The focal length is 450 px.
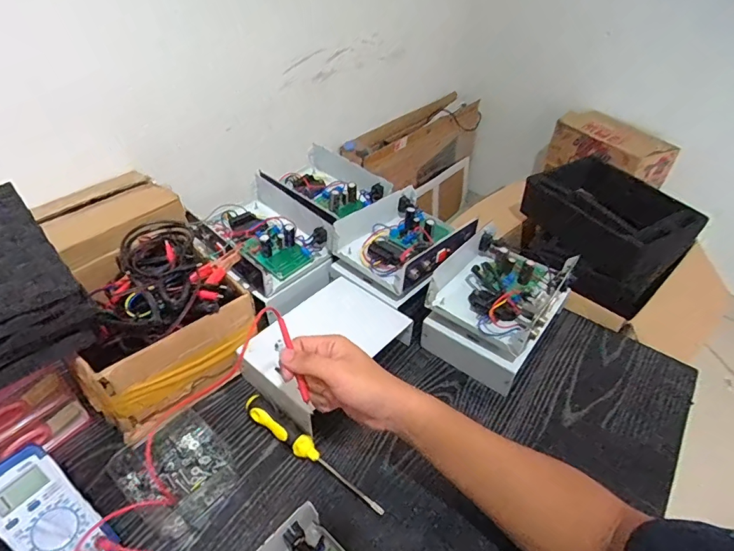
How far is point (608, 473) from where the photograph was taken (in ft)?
1.821

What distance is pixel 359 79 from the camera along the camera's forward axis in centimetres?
150.2

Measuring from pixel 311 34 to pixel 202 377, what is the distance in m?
1.262

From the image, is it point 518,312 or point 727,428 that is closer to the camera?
point 518,312

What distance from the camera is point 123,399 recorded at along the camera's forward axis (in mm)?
516

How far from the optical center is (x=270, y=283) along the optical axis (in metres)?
0.669

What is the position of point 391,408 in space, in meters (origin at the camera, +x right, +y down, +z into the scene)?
(0.024, 0.128, 0.432)

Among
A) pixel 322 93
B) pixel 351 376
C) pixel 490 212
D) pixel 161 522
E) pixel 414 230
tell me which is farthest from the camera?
pixel 322 93

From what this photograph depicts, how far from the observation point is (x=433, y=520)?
0.501 metres

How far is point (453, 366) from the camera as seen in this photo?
662 mm

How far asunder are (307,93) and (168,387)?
1.274 meters

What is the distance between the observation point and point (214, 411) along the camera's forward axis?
0.606 metres

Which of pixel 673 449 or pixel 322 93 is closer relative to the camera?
pixel 673 449

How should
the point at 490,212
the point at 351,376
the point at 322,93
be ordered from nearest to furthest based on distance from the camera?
the point at 351,376 < the point at 490,212 < the point at 322,93

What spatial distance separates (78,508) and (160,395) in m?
0.136

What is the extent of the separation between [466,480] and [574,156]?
5.684 ft

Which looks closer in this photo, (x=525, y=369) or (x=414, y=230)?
(x=525, y=369)

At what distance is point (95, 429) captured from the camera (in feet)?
1.860

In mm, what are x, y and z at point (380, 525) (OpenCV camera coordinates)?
(15, 275, 494)

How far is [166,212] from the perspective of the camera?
0.972m

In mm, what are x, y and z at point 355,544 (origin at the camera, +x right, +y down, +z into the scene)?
(-13, 288, 480)

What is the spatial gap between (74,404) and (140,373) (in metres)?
0.131

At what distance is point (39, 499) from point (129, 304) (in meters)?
0.221
